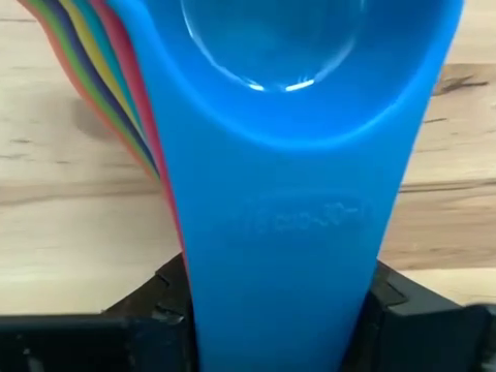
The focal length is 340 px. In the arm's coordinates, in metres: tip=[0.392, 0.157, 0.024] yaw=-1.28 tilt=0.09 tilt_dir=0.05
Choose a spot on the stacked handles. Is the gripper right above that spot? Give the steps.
Stacked handles: at (283, 279)
Going straight down, the gripper lands at: (264, 243)
Error right in the picture ≈ -0.002 m
Error up in the picture ≈ 0.013 m (measured in the arm's xy plane; from this camera angle, the point appears below the landing spot)
Picture right, in the arm's axes = (cos(yaw), sin(yaw)) = (cos(-1.28), sin(-1.28)) = (0.287, -0.958)
Picture up, in the arm's axes = (-sin(yaw), cos(yaw)) = (0.958, 0.287)
Move = error right × picture right + error up × picture up = -0.002 × (0.287, -0.958) + 0.013 × (0.958, 0.287) = (0.012, 0.006) m
Target = tip + move = (0.392, 0.157) + (0.012, 0.006) = (0.404, 0.163) m
Length of the move = √(0.012² + 0.006²) = 0.013 m
Lined up (within 0.02 m)? 0.013 < 0.02, so yes
